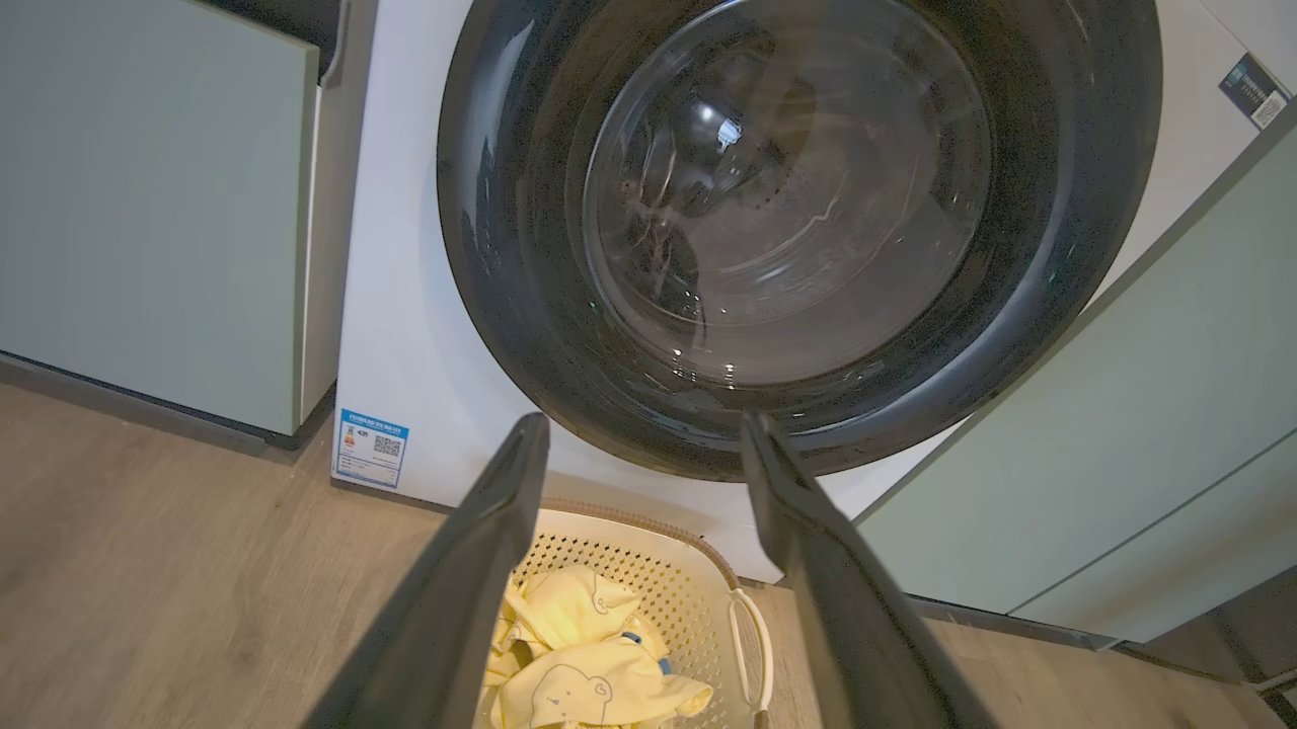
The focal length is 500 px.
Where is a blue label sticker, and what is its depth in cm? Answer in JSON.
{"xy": [371, 438], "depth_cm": 52.0}
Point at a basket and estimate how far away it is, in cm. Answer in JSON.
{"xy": [636, 550], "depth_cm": 56.1}
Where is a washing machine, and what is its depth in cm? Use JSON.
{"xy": [785, 209], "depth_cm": 40.5}
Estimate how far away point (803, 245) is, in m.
0.423
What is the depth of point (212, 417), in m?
0.519
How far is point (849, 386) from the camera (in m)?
0.456
